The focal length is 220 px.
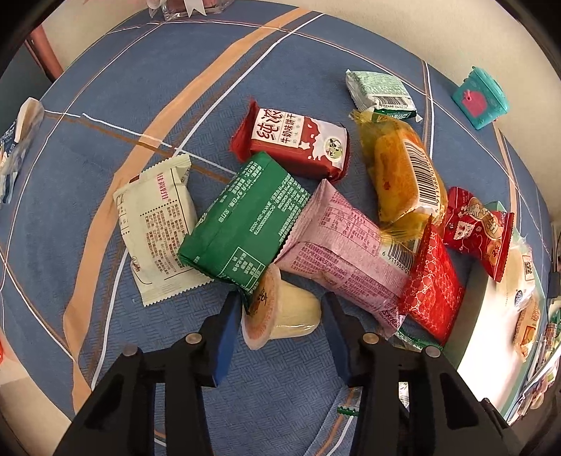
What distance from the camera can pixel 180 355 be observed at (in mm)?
61

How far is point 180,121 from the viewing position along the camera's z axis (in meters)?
0.153

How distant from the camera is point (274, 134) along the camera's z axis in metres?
0.132

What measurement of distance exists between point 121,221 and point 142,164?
5.4 cm

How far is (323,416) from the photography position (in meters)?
0.114

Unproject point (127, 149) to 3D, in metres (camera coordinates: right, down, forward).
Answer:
(-0.129, -0.069, 0.142)

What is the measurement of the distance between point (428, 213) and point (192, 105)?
0.648ft

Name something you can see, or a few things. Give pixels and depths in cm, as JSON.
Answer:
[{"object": "pink pack", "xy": [343, 252], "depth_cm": 10.9}, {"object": "yellow jelly cup", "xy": [282, 311], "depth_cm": 9.4}, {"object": "green pack", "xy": [244, 225], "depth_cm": 10.7}, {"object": "white pack", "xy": [156, 225], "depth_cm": 11.6}, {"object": "red milk-biscuit pack", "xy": [297, 144], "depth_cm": 13.2}, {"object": "yellow cake", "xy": [400, 176], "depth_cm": 11.8}]

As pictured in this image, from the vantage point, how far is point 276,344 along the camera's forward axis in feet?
0.410

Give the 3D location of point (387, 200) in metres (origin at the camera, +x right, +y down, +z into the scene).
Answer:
(0.070, -0.018, 0.129)

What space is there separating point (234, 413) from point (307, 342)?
0.077m

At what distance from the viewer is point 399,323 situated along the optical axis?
4.48 inches

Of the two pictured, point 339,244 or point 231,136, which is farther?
point 231,136

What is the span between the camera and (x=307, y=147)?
0.433 ft

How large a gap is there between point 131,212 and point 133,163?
2.18 inches

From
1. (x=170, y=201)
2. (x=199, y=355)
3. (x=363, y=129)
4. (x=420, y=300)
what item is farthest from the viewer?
(x=363, y=129)

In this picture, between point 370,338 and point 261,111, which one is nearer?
point 370,338

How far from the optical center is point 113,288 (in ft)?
0.388
